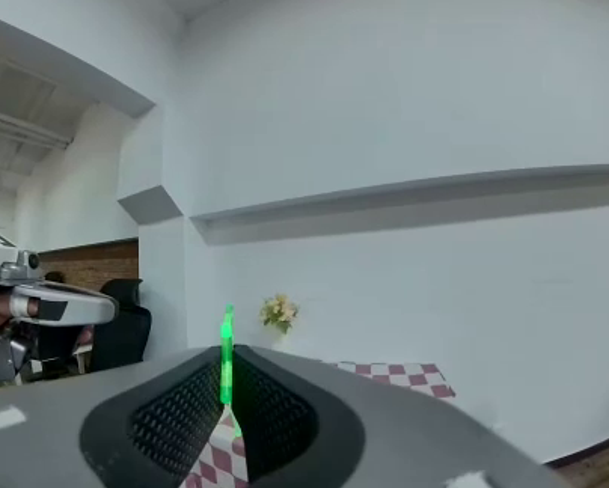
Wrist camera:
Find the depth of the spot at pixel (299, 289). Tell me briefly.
1069mm, roughly.
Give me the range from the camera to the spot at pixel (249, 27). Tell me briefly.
Looks like 1046mm.
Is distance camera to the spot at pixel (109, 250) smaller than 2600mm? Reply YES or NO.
YES
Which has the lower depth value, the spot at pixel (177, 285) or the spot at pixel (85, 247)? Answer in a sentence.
That would be the spot at pixel (177, 285).
